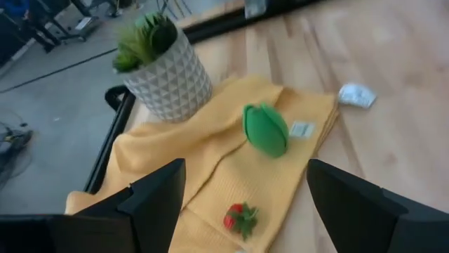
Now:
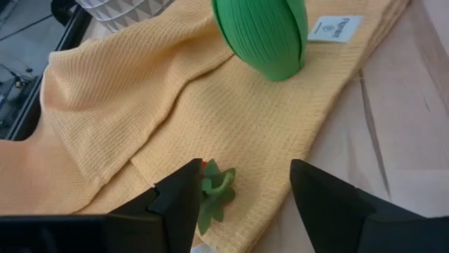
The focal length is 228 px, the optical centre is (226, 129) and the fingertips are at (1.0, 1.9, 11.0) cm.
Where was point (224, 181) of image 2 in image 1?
[254, 212]
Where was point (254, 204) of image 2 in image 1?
[268, 226]
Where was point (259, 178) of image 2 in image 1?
[269, 212]
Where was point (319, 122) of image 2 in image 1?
[297, 182]
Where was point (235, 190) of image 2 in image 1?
[257, 219]
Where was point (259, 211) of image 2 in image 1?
[271, 229]
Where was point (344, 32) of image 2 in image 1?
[306, 132]
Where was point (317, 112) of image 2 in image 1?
[296, 176]
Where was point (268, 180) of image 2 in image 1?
[274, 214]
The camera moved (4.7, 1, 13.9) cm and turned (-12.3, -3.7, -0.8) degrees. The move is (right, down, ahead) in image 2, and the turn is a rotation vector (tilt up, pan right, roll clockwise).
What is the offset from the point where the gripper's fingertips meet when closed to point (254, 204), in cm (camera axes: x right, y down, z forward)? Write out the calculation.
In image 1: (268, 226)
Lens distortion: small
Without the rotation = (268, 226) rotated by (12.3, 3.7, 0.8) degrees = (279, 174)
Parallax in y = 174 − 204 = -30 px
Pixels from centre = 174 − 129 = 45 px
Depth = (focal length × move down − pixels from centre × move ahead) / parallax = (228 × 1 − 45 × 13.9) / (-30) = (228 − 625.5) / (-30) = -397.5 / (-30) = 13.2 cm
Right of the camera = (x − centre x) × depth / focal length = (254 − 226) × 13.2 / 228 = 1.6 cm
Down from the camera = (y − centre y) × depth / focal length = (204 − 129) × 13.2 / 228 = 4.3 cm
From the fingertips = (right, down, depth) − fingertips = (1.6, 4.3, 13.2) − (1.0, 1.9, 11.0) = (0.6, 2.4, 2.2) cm
Would closing now pinch that exact spot? no
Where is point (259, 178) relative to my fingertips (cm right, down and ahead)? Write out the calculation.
In image 1: (269, 212)
Lens distortion: small
Without the rotation = (269, 212) rotated by (12.3, 3.7, 0.8) degrees = (281, 161)
Parallax in x = 281 − 259 = 22 px
Pixels from centre = 281 − 226 = 55 px
Depth = (focal length × move right − pixels from centre × move ahead) / parallax = (228 × 4.7 − 55 × 13.9) / 22 = (1071.6 − 764.5) / 22 = 307.1 / 22 = 14.0 cm
Right of the camera = (x − centre x) × depth / focal length = (259 − 226) × 14.0 / 228 = 2.0 cm
Down from the camera = (y − centre y) × depth / focal length = (178 − 129) × 14.0 / 228 = 3.0 cm
From the fingertips = (right, down, depth) − fingertips = (2.0, 3.0, 14.0) − (1.0, 1.9, 11.0) = (1.0, 1.1, 3.0) cm
Would closing now pinch that exact spot? no
